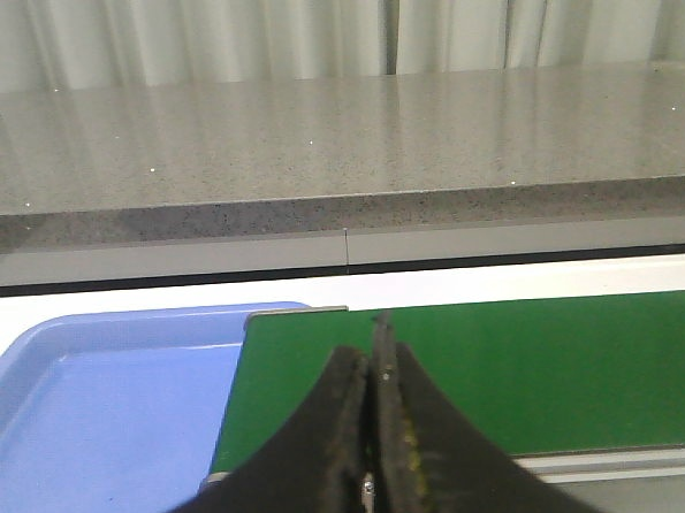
please estimate depth for the green conveyor belt Answer: approx. 364 millimetres
Euclidean distance, fingertips → the blue tray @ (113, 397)? Answer: approx. 403 millimetres
Should the end effector go left or right so it's aligned with the green conveyor belt? Answer: right
